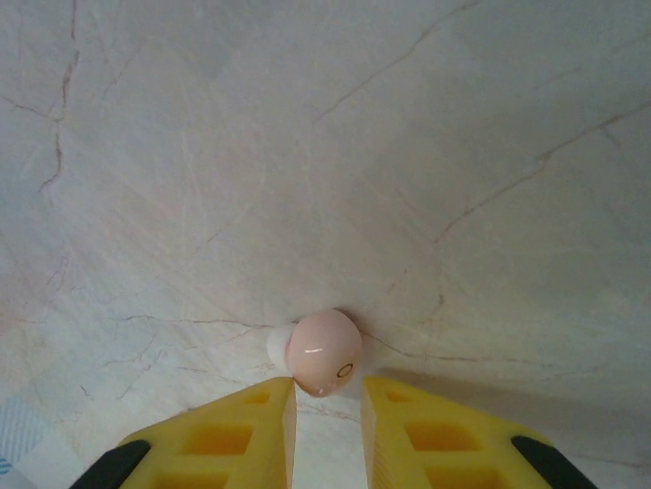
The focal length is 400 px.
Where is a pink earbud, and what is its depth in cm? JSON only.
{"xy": [323, 350], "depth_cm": 8.3}
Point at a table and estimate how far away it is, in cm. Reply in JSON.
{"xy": [304, 153], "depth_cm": 7.2}
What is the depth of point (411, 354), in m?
0.087
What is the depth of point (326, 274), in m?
0.086
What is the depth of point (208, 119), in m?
0.078
